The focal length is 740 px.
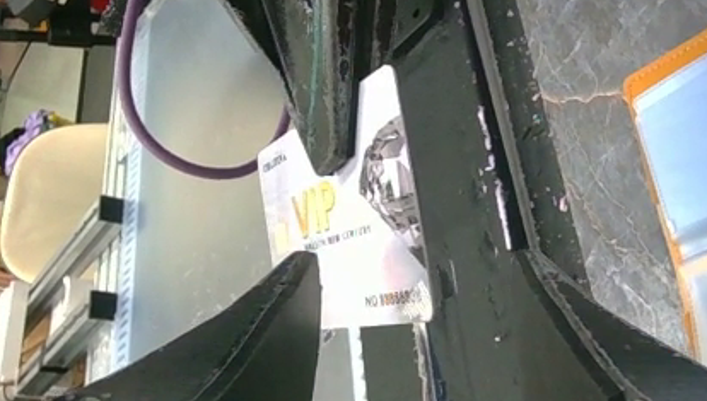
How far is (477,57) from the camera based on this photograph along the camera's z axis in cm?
38.8

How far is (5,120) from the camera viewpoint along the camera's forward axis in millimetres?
5183

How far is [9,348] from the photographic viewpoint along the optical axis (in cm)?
95.4

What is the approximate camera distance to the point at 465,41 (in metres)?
0.39

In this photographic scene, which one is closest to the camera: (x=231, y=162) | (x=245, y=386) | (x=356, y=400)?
(x=245, y=386)

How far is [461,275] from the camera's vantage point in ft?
1.17

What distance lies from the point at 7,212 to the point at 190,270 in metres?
0.89

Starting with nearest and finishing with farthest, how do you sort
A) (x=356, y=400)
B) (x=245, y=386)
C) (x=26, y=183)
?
(x=245, y=386), (x=356, y=400), (x=26, y=183)

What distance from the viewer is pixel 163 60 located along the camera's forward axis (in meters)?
0.83

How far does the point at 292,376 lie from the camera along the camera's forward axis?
118 mm

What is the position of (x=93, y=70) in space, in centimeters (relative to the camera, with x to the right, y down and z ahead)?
(-161.9, -82.0, 477.2)

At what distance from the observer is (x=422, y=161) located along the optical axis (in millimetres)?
400

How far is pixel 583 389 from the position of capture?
3.35 inches

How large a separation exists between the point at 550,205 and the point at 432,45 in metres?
0.14

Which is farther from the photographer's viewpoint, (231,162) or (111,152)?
(111,152)

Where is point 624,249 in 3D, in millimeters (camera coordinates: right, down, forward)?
(108, 20, 284)

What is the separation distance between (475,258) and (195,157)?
1.283 feet

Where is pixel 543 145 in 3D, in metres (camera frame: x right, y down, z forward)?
(0.089, -0.025, 0.334)

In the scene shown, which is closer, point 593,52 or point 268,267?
point 593,52

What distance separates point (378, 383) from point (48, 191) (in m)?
1.17

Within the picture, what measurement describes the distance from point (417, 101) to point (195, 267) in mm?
292

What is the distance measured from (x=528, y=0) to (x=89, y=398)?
32.9cm

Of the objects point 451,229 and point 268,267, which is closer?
point 451,229
